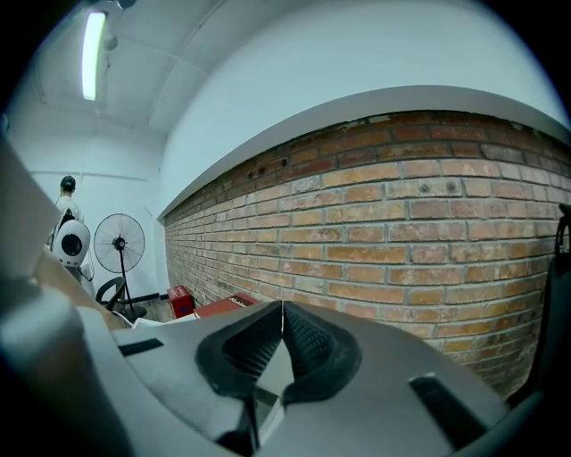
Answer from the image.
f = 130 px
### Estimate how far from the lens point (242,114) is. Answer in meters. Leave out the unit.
0.436

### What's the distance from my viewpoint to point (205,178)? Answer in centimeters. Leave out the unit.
67.6

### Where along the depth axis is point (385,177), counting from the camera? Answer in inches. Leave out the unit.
12.2

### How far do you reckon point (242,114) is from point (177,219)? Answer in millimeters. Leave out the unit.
1377

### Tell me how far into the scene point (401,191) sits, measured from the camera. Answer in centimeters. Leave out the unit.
28.9

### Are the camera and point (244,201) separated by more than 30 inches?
No.

